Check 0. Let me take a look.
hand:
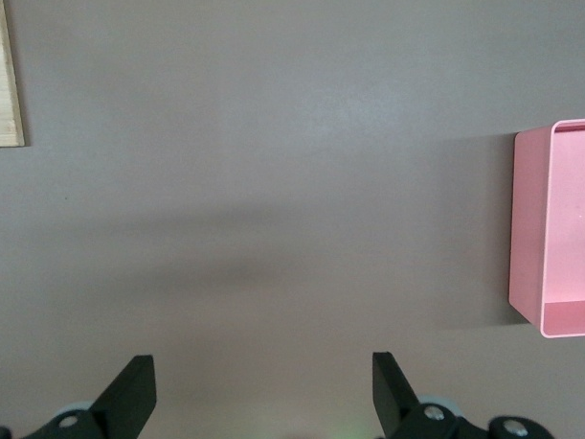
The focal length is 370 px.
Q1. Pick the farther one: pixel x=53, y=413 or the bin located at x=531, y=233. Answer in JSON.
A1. {"result": "pixel x=53, y=413"}

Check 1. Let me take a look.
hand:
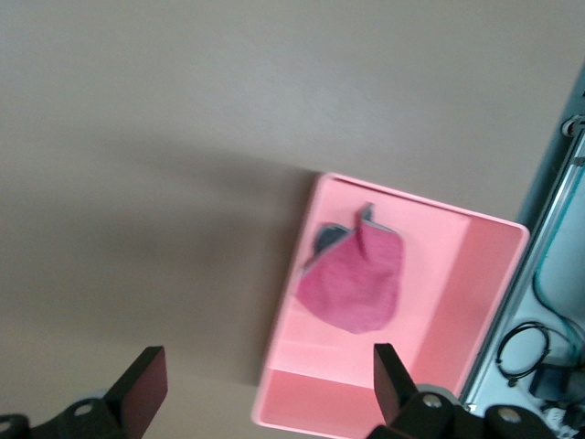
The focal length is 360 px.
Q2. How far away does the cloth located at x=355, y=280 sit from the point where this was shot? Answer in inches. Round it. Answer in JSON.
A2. {"result_in": 18}

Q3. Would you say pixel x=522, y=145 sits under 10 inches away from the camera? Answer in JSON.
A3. {"result": false}

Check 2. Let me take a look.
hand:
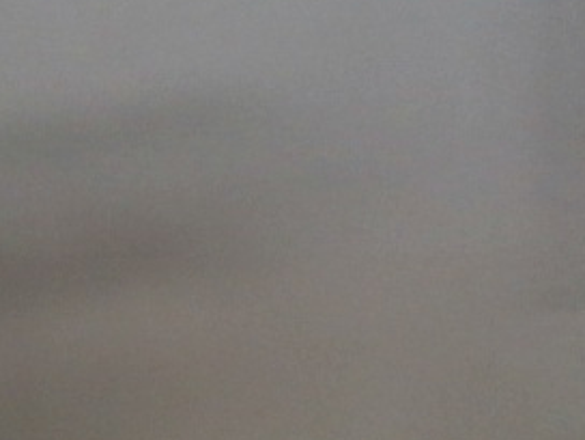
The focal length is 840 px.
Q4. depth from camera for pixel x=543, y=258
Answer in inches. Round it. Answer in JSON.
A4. {"result_in": 27}

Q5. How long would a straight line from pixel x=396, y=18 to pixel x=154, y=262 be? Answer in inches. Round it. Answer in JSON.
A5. {"result_in": 11}

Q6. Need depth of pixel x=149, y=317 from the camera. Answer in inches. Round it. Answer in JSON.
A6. {"result_in": 27}

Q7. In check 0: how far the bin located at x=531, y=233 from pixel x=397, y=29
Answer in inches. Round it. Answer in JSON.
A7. {"result_in": 15}

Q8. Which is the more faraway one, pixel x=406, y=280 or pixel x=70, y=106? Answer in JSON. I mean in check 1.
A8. {"result": "pixel x=406, y=280"}

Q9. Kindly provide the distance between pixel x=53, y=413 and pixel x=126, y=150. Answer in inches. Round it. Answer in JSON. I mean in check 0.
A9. {"result_in": 21}

